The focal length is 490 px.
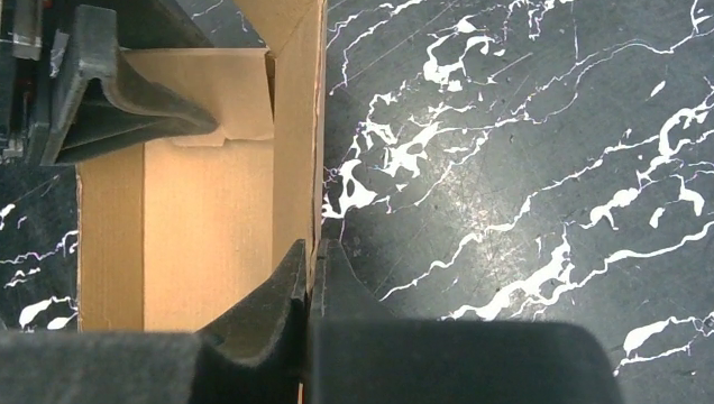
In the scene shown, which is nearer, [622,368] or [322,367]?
[322,367]

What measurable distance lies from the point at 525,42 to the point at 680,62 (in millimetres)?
82

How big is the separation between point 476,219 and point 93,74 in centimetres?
20.4

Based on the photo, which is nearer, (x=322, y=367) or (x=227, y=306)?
(x=322, y=367)

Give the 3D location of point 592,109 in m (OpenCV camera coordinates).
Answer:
(0.128, -0.051, 0.268)

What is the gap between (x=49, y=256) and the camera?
30.2 cm

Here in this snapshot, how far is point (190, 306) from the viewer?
28.8 centimetres

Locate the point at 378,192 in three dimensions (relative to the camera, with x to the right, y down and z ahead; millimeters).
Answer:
(12, -6, 280)

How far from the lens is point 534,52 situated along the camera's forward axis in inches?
10.64

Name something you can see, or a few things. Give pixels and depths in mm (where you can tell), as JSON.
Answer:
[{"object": "upright side wall", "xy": [296, 141]}, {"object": "box floor", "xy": [202, 231], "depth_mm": 284}]

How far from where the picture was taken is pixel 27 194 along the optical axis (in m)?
0.302

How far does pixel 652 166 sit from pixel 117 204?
0.288 meters

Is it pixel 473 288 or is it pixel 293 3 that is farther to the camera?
pixel 473 288

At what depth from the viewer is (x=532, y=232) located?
27.3 centimetres

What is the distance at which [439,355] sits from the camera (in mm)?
33

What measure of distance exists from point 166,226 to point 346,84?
0.133m

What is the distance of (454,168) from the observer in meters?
0.276

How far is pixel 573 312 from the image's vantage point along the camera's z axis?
27.1 cm
